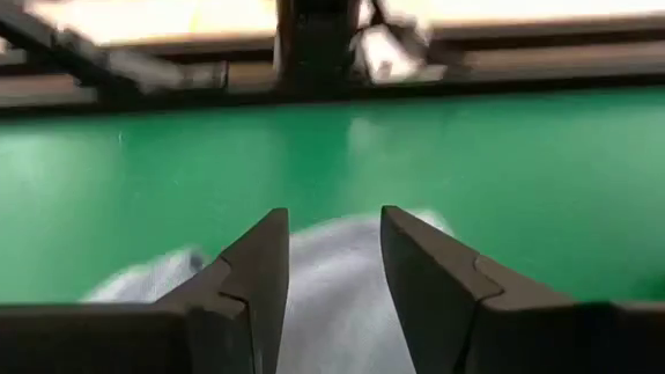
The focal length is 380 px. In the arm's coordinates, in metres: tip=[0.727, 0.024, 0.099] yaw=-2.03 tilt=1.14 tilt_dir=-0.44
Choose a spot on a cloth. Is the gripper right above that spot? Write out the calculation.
Cloth: pixel (342, 334)
Going straight down, the gripper lands at: (328, 336)
Gap right in the picture ≈ 0.007 m
Gap up in the picture ≈ 0.001 m
Picture right, in the arm's axes = (cos(yaw), sin(yaw)) = (cos(-2.03), sin(-2.03)) = (-0.443, -0.896)
Picture up, in the arm's axes = (-sin(yaw), cos(yaw)) = (0.896, -0.443)
Move = gap right × picture right + gap up × picture up = 0.007 × (-0.443, -0.896) + 0.001 × (0.896, -0.443) = (-0.002, -0.007) m
Target = tip + move = (0.727, 0.024) + (-0.002, -0.007) = (0.725, 0.017) m
Length of the move = √((-0.002)² + (-0.007)²) = 0.007 m
Lined up (within 0.02 m)? 0.007 < 0.02, so yes
